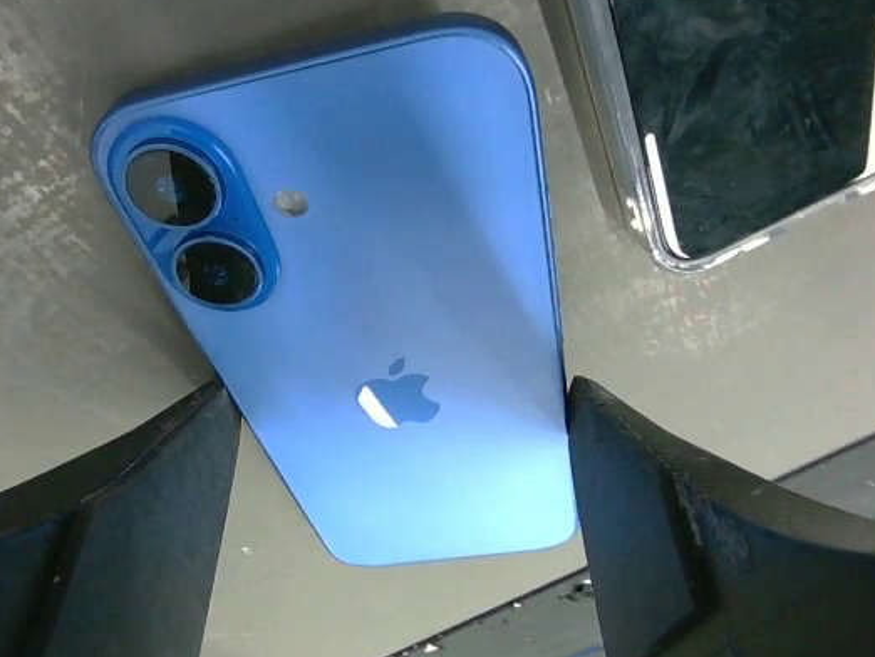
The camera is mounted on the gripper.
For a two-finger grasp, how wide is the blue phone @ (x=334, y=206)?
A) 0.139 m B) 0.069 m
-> B
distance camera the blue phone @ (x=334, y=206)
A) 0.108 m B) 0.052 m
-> A
